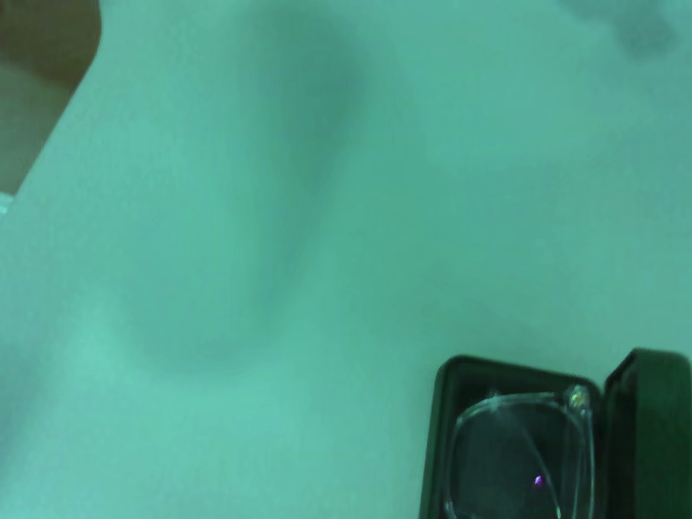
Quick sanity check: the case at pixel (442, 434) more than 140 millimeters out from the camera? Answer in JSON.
{"answer": true}
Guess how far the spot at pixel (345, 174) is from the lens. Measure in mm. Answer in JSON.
{"answer_mm": 293}
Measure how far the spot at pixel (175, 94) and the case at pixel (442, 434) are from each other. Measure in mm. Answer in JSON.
{"answer_mm": 188}
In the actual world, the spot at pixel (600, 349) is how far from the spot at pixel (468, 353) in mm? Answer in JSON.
{"answer_mm": 56}
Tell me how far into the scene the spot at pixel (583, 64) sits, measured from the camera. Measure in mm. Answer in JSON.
{"answer_mm": 323}
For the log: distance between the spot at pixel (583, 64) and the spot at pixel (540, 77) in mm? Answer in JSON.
{"answer_mm": 24}
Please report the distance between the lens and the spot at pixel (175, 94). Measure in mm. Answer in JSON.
{"answer_mm": 298}
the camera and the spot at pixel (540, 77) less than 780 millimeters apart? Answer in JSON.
{"answer": true}
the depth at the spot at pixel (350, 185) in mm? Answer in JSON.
{"answer_mm": 291}
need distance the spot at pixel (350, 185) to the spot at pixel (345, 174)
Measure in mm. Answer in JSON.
{"answer_mm": 6}
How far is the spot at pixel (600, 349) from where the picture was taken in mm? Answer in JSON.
{"answer_mm": 277}
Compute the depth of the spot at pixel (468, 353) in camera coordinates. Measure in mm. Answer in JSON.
{"answer_mm": 272}
